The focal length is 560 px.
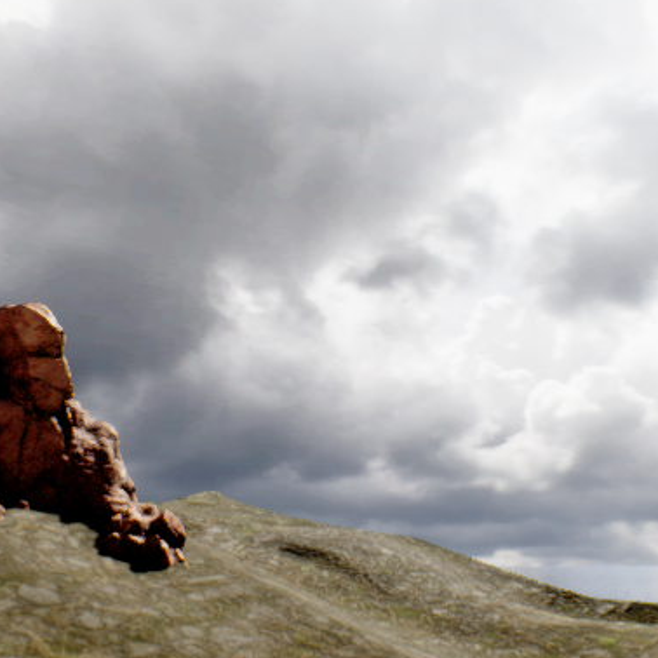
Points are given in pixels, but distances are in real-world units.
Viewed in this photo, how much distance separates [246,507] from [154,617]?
60.2 meters

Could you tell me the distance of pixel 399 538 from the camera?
62575 mm

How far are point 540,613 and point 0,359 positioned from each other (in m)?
35.7

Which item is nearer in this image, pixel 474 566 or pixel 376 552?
pixel 376 552

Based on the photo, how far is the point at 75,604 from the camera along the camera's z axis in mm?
16816

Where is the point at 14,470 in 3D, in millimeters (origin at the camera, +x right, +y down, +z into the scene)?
(-12007, 5369, 22709)

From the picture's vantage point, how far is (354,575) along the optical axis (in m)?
40.6

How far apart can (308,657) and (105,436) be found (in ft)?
47.7

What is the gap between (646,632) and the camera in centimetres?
3291

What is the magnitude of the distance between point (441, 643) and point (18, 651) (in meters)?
23.1

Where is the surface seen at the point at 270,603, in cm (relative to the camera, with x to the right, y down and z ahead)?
(-196, 961, 2075)

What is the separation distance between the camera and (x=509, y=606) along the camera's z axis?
38711 millimetres

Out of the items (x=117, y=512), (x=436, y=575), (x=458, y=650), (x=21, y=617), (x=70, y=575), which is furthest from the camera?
(x=436, y=575)

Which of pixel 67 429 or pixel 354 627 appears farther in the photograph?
pixel 67 429

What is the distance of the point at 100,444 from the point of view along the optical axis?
1047 inches

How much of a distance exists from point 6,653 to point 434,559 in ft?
152

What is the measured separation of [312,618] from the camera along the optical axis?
66.2ft

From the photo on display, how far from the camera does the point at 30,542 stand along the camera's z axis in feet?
65.4

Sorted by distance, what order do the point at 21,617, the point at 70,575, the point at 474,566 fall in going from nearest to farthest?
the point at 21,617 < the point at 70,575 < the point at 474,566

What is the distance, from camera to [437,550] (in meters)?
61.6

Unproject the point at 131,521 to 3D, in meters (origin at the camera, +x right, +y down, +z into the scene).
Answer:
(-7.56, 7.37, 22.78)

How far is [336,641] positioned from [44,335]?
16291 millimetres

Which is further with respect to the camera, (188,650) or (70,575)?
(70,575)
